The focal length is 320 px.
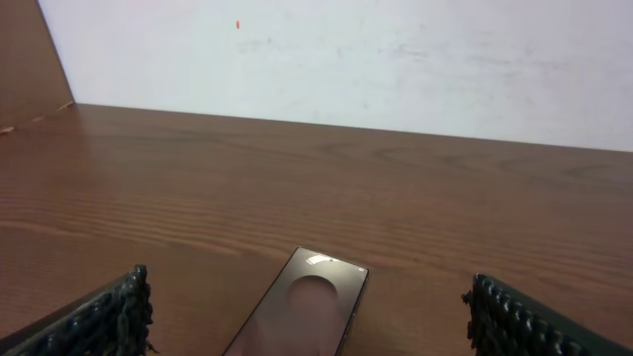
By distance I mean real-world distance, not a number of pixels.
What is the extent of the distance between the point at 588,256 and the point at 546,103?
331mm

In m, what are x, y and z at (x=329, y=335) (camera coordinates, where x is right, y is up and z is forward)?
(0.009, -0.122, 0.248)

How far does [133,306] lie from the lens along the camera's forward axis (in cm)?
8.4

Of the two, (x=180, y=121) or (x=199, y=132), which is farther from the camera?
(x=180, y=121)

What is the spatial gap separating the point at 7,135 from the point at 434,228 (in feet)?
2.17

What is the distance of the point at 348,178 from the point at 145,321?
382 mm

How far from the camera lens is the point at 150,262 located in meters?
0.31

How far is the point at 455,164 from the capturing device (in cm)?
50.9

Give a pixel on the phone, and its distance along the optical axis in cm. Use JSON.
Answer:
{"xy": [312, 302], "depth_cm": 27.5}

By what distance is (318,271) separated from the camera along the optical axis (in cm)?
30.3

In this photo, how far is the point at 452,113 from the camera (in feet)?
1.93

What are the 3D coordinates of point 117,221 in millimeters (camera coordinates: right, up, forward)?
(-226, -47, 358)

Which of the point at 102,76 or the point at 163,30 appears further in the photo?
the point at 102,76

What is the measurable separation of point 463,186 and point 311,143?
0.25 metres

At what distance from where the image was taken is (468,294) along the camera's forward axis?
295mm

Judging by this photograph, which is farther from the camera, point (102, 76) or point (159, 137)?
point (102, 76)

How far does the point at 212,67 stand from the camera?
0.58 m

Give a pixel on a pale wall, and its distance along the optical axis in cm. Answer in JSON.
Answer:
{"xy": [345, 59], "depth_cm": 55.3}

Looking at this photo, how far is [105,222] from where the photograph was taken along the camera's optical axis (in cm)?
35.5
